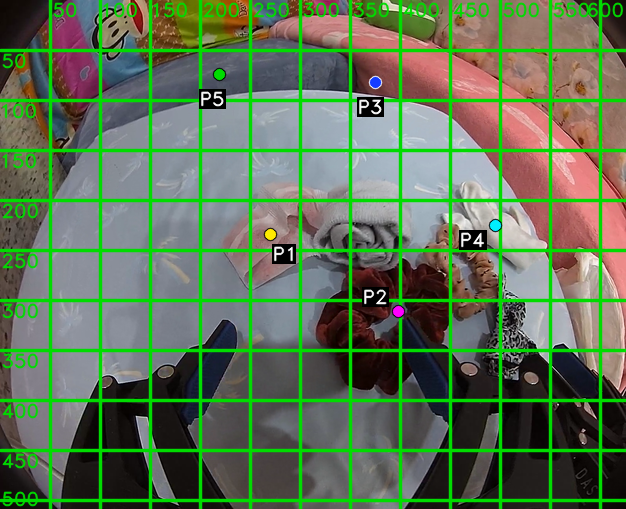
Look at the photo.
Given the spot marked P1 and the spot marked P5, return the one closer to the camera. the spot marked P1
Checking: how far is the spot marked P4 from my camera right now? 17.0 cm
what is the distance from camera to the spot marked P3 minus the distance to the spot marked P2 32.2 cm
